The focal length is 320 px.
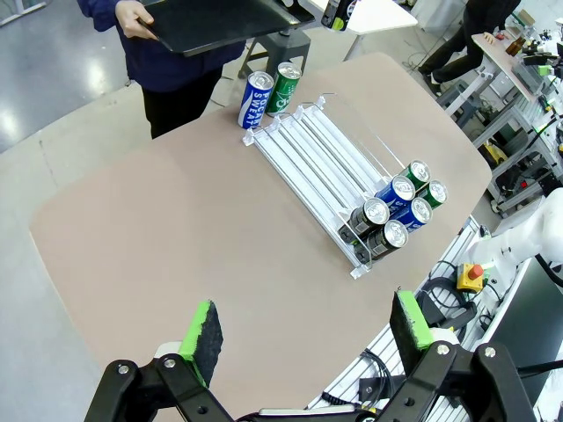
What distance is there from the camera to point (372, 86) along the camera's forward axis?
0.891 m

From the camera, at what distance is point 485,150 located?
2.135 meters

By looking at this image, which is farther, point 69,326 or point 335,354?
point 69,326

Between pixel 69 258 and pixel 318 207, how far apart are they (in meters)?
0.496

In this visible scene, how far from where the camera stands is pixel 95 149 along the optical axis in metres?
1.488

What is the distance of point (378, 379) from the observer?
68.3 centimetres

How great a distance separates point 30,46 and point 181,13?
6.954 ft

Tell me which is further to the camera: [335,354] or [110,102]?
[110,102]

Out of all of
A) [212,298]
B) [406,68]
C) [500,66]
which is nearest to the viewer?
[212,298]

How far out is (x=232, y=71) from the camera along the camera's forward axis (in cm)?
196.5

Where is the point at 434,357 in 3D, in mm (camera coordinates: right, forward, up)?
(49, 86, -45)

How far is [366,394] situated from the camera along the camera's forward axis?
0.659 metres

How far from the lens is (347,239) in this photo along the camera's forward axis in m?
0.631

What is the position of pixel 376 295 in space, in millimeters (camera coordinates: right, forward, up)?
(199, 622, -166)

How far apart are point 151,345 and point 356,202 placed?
502 mm

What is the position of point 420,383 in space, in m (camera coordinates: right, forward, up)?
(0.040, 0.076, -0.048)

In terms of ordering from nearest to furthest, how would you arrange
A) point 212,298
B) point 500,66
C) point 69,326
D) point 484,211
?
point 212,298 < point 69,326 < point 500,66 < point 484,211

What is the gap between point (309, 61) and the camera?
2190mm

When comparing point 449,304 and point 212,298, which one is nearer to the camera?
point 212,298

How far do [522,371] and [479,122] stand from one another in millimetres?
2812

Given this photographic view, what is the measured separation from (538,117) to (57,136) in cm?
314.9

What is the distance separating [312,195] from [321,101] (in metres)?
0.263

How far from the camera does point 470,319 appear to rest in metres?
0.782
